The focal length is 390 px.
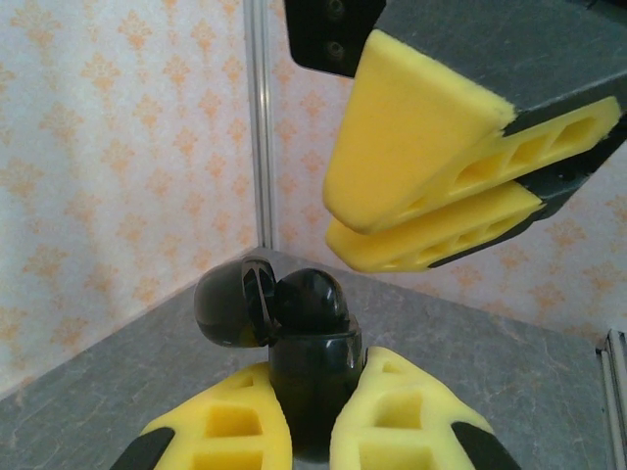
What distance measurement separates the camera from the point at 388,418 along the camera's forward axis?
69mm

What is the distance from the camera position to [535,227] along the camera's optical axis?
0.67m

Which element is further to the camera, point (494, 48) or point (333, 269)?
point (333, 269)

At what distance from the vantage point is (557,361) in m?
0.59

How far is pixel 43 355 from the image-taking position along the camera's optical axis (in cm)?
57.5

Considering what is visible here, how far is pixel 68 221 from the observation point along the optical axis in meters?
0.57

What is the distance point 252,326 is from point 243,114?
82.4 centimetres

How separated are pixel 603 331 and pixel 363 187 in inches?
31.22

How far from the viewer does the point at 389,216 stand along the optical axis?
0.267 ft

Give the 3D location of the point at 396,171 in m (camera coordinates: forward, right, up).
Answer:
(0.078, 0.018, 0.013)

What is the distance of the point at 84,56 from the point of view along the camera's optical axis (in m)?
0.54

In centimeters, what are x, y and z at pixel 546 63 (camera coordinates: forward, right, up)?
(7.0, 4.3, 3.2)

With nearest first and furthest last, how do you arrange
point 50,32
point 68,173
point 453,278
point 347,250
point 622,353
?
point 347,250, point 50,32, point 68,173, point 622,353, point 453,278

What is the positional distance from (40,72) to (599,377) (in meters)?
0.89

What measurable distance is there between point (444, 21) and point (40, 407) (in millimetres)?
643

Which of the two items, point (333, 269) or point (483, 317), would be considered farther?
point (333, 269)

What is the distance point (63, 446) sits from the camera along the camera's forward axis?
0.46m
